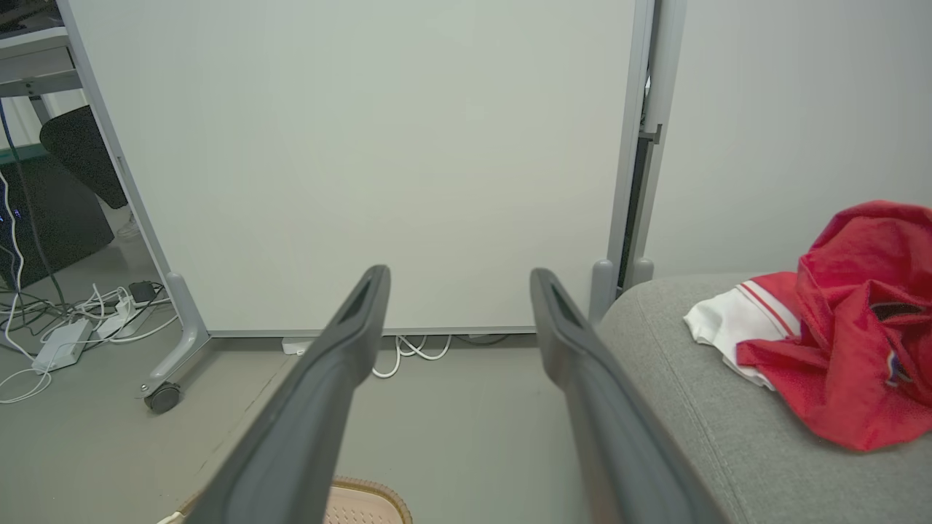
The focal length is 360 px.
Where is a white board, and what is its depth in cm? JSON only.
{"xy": [354, 135], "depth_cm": 65.5}
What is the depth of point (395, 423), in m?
0.703
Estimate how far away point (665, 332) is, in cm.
37.3
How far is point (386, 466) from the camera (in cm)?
62.3
